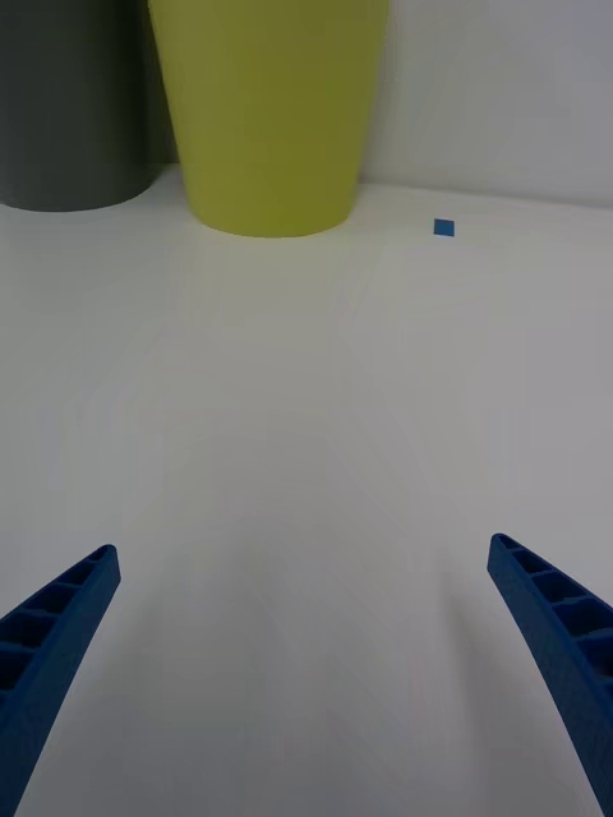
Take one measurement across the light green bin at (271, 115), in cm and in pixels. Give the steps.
True size ≈ 16.4 cm
Opposite edges: (171, 118), (369, 118)
Size in the image = 369 - 171 = 198 px
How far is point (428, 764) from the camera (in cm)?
15.6
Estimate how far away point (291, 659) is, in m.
0.178
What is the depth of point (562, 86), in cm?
47.3
